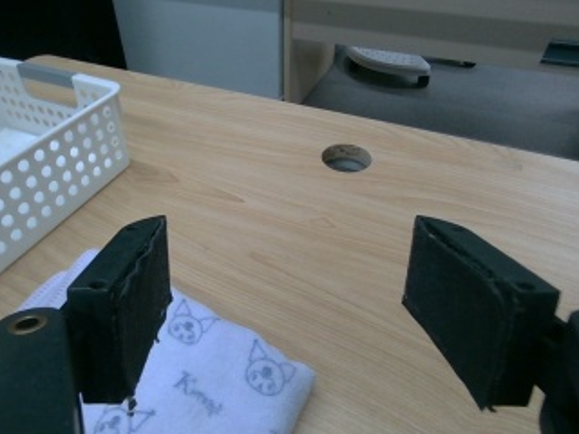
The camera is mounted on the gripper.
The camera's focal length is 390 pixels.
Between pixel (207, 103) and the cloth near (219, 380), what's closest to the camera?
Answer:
the cloth near (219, 380)
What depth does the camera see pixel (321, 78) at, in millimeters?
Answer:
1842 mm
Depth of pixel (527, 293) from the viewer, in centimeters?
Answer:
6.6 cm
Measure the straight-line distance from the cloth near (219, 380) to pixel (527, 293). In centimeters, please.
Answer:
17.1 cm
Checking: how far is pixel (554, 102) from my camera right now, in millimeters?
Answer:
1684 mm
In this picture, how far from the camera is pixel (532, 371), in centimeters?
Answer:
7.1 cm
